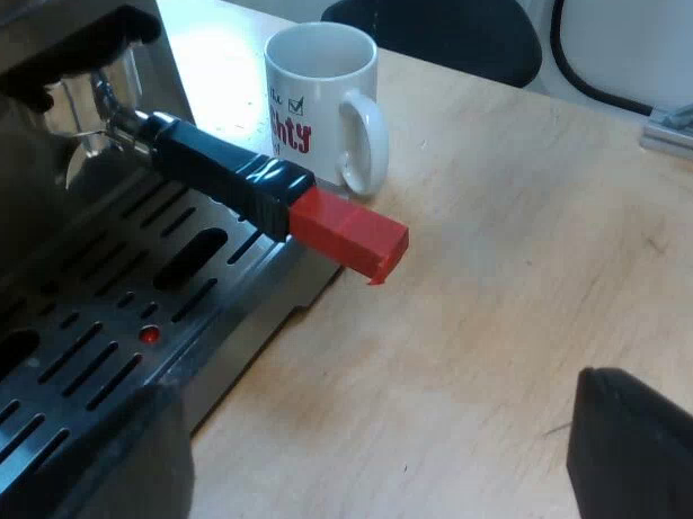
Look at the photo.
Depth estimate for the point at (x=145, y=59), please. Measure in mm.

Relative to the camera, the point at (x=145, y=59) sits at a depth of 422 mm.

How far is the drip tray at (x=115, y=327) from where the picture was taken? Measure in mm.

From the viewpoint of this photo, the drip tray at (x=115, y=327) is 360 mm away.

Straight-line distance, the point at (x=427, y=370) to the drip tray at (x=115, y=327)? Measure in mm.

A string stretched from the point at (x=427, y=370) to the drip tray at (x=115, y=327) would measure 180 mm.

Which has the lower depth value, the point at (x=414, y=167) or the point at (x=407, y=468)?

The nearer to the camera, of the point at (x=414, y=167) and the point at (x=407, y=468), is the point at (x=407, y=468).

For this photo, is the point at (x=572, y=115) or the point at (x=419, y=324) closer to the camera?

Of the point at (x=572, y=115) and the point at (x=419, y=324), the lower depth value goes to the point at (x=419, y=324).

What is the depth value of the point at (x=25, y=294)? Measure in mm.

Relative to the camera, the point at (x=25, y=294) sits at a depth of 375 mm.

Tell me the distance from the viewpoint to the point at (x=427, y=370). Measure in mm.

The point at (x=427, y=370) lies at roughly 411 mm from the camera.

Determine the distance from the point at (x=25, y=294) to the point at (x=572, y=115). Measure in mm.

A straight line from the point at (x=25, y=294) to the point at (x=572, y=115) would be 463 mm long.

